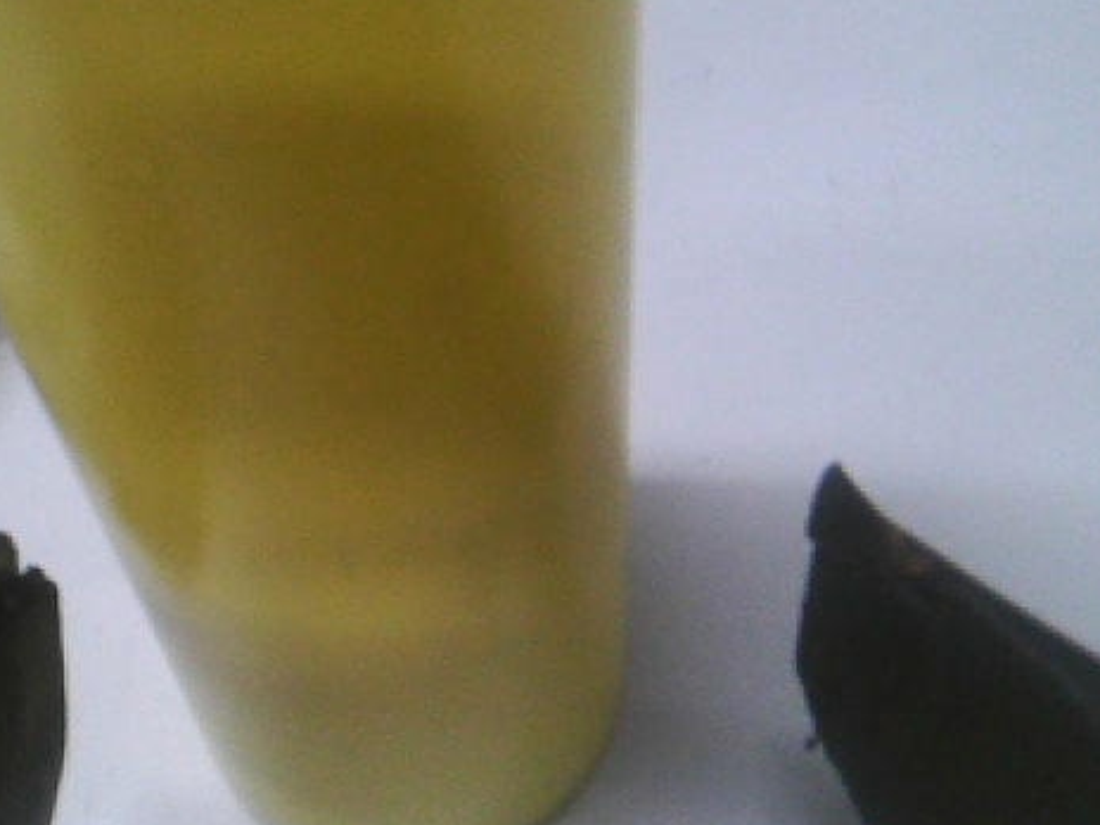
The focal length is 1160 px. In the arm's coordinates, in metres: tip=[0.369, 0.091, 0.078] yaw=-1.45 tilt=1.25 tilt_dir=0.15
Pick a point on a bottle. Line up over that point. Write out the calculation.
Bottle: at (288, 292)
Spot straight below the gripper: (428, 608)
Error right in the picture: about -0.005 m
Error up in the picture: about -0.002 m
Picture right, in the arm's axes = (cos(yaw), sin(yaw)) = (cos(-1.45), sin(-1.45)) = (0.121, -0.993)
Picture up, in the arm's axes = (-sin(yaw), cos(yaw)) = (0.993, 0.121)
Move = error right * picture right + error up * picture up = -0.005 * (0.121, -0.993) + (-0.002) * (0.993, 0.121) = (-0.003, 0.005) m
New position = tip + move = (0.369, 0.091) + (-0.003, 0.005) = (0.366, 0.096) m
Length of the move = sqrt((-0.003)^2 + 0.005^2) = 0.006 m
Lined up already (within 0.02 m)? 0.006 < 0.02, so yes
